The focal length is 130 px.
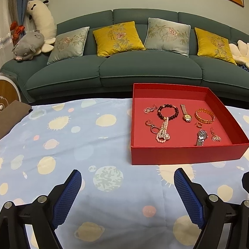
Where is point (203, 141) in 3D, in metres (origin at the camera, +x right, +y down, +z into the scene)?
(0.167, 0.033, 0.250)

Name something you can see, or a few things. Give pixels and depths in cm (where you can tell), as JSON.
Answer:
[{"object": "star-print tablecloth", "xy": [84, 142], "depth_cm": 27.8}, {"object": "red box", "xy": [187, 156], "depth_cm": 20.0}, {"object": "small rings", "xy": [150, 124]}]

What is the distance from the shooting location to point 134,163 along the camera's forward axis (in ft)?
0.725

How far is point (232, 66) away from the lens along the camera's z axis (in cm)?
80.9

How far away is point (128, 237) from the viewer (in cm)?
13.4

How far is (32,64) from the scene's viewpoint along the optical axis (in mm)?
966

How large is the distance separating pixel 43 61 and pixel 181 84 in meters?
1.294

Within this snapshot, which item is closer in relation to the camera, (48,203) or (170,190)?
(48,203)

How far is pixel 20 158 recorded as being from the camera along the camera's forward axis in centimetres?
24.8

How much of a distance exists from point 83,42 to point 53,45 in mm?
428

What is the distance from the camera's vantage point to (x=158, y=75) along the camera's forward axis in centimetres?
79.6

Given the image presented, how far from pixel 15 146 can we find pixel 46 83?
2.570 feet

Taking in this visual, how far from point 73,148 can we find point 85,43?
1.224 metres

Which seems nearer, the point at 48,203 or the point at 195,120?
the point at 48,203

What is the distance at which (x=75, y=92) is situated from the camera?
3.118 ft

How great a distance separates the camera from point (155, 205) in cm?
16.8

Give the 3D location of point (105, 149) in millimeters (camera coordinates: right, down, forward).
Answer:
(-38, 49, 259)

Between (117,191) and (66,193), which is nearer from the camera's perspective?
(66,193)
